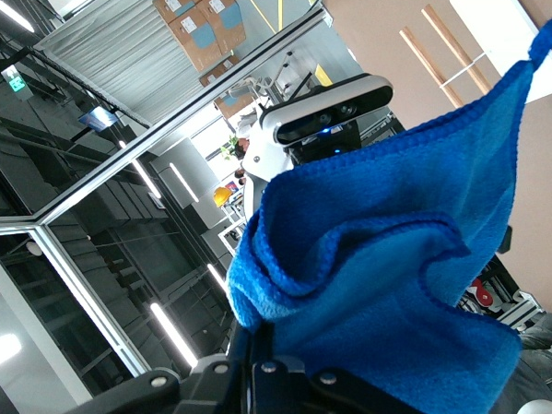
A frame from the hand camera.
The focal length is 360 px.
Q1. Hey, which is nearer the camera, the point at (550, 145) or the point at (111, 395)?
A1. the point at (111, 395)

Q2. If you stretched a string from the point at (550, 145) straight to the point at (367, 29), how long would it be, in cm? Roughly is fine.
A2. ~55 cm

Q3. whats closer to the camera the point at (367, 29) or the point at (265, 313)
A3. the point at (265, 313)

